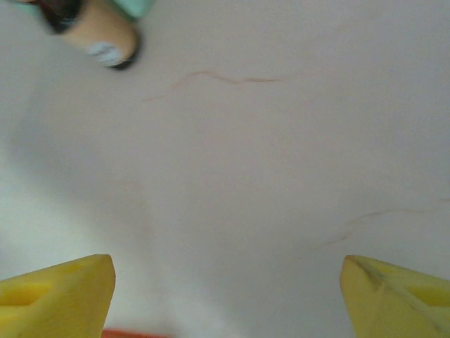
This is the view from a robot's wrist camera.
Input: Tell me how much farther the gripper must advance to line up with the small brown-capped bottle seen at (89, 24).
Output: 15.3 centimeters
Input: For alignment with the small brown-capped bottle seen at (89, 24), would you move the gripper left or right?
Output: Left
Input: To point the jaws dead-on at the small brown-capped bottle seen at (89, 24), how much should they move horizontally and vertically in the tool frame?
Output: Left 10.0 centimeters / up 7.6 centimeters
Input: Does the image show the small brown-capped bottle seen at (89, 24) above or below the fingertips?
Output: Above
